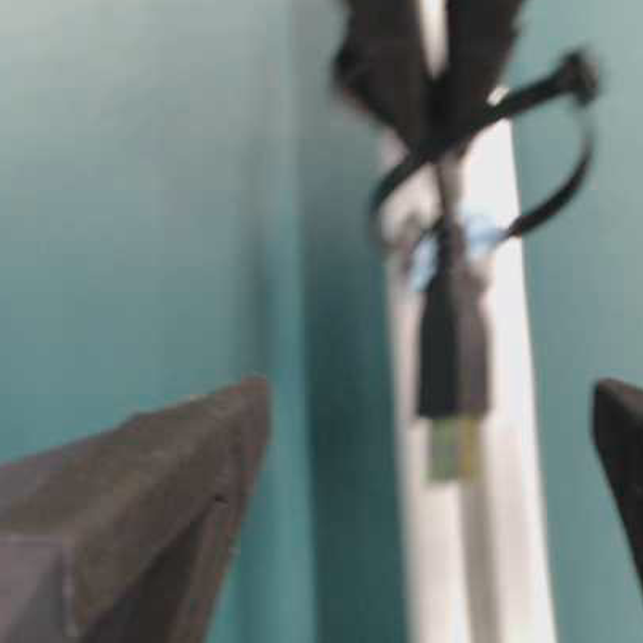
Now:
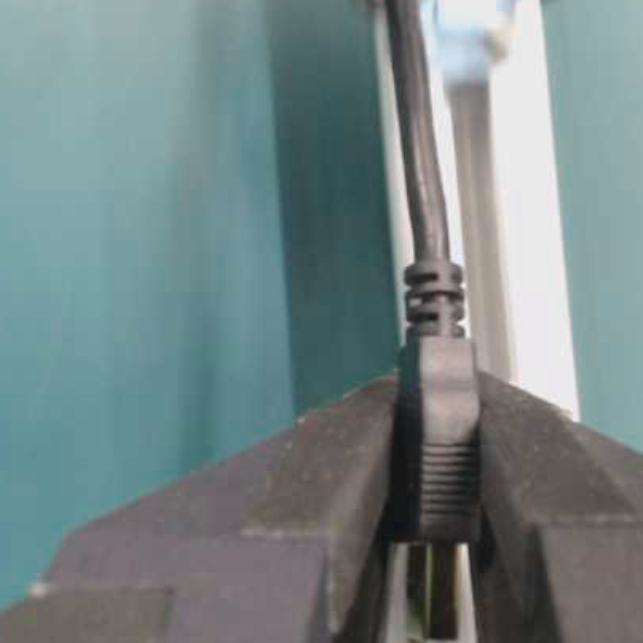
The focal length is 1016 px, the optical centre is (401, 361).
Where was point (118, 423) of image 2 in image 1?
hidden
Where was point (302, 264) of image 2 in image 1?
[328, 444]
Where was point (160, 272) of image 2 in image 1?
hidden
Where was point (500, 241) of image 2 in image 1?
[489, 428]
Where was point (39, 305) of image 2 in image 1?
hidden
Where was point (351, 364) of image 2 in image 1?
[368, 527]
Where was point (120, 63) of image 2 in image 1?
[184, 282]
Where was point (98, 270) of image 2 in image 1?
hidden
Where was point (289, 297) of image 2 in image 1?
[317, 471]
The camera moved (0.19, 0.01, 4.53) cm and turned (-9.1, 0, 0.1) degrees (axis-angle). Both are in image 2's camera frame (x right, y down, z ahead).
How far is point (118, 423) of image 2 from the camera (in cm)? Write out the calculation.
Same point in image 1: hidden, so can't triangulate
Estimated depth ≈ 19.9 cm
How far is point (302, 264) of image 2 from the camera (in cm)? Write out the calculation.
Same point in image 1: (328, 444)
Lens distortion: small
Corrected for the turn = (328, 444) rotated by (9.1, 0, -0.1) degrees = (328, 282)
Parallax in x = 328 - 302 = 26 px
Pixels from centre = 328 - 401 = -73 px
Depth = (focal length × move right - pixels from centre × move ahead) / parallax = (1016 × 0.19 - (-73) × 4.53) / 26 = (193.04 - (-330.69)) / 26 = 523.73 / 26 = 20.1 cm
